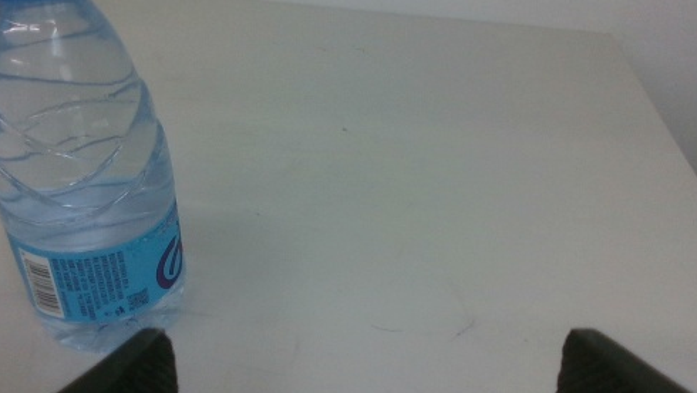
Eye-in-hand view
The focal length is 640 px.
| the spot at pixel (453, 17) z-depth | 0.61 metres |
| the spot at pixel (307, 73) distance from viewpoint | 0.50 metres |
| the spot at pixel (609, 103) observed depth | 0.50 metres |
| relative depth the spot at pixel (517, 4) wrt the spot at pixel (151, 138) | 0.35 metres |
| depth to the spot at pixel (390, 87) | 0.49 metres |
| the spot at pixel (104, 306) camera depth | 0.25 metres |
